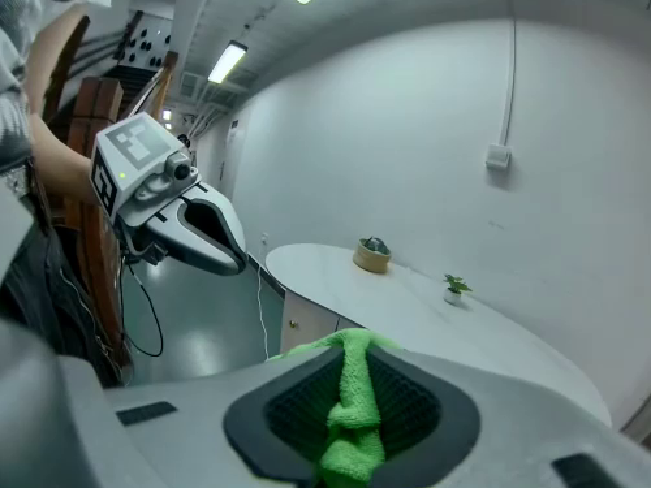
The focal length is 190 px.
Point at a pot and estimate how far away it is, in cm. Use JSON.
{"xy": [373, 255], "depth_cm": 73.8}
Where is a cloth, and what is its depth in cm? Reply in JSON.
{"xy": [353, 413], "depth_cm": 7.9}
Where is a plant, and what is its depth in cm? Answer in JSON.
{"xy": [456, 289], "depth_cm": 64.0}
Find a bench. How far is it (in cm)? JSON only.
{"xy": [456, 338], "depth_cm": 44.2}
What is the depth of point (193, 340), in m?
0.955
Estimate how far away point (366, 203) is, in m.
1.088
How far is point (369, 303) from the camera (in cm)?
52.0
